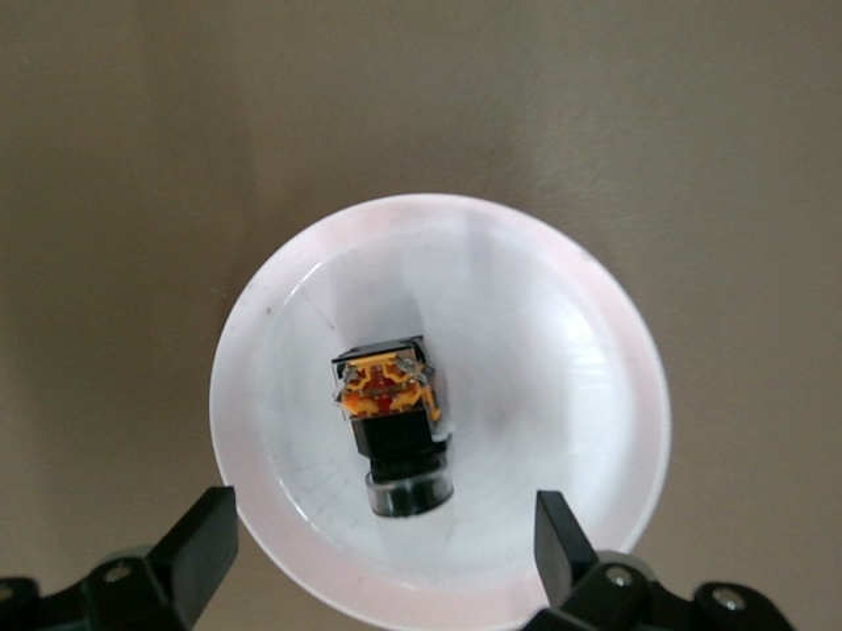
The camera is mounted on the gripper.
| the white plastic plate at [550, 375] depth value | 0.21 metres. |
